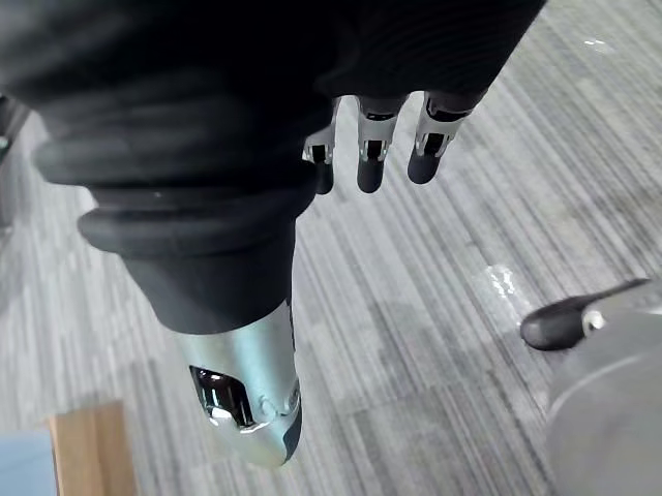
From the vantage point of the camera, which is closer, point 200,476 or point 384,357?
point 384,357

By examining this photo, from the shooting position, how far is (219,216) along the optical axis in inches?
2.14

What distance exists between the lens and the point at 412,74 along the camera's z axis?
5.8 cm

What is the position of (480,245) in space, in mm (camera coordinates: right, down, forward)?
(279, -26, 563)

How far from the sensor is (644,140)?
48.5cm

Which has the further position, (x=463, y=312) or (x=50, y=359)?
(x=50, y=359)

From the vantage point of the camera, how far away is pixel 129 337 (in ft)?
3.288

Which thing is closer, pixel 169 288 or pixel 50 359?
pixel 169 288

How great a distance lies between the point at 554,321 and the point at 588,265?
0.125 meters

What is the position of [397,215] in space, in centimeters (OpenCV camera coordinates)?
(14.6, -8.9, 62.5)

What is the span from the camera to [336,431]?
2.071 ft

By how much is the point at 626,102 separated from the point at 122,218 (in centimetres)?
73.0

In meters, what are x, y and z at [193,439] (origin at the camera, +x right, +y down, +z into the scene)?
(-0.345, 0.474, 0.825)

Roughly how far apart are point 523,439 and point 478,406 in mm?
75

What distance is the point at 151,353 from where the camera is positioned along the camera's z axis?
0.941m

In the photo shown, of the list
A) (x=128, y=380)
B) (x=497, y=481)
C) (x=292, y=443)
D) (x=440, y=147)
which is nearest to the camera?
(x=292, y=443)

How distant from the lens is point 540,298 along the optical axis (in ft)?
1.718

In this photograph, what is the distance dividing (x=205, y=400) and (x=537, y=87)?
0.721m

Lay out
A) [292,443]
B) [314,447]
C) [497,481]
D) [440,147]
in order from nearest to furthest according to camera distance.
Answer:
[292,443] → [440,147] → [497,481] → [314,447]

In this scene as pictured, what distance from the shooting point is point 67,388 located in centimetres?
117.9

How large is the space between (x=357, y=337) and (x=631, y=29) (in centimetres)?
71.5

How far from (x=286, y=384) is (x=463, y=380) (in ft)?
1.778

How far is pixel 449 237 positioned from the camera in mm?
582
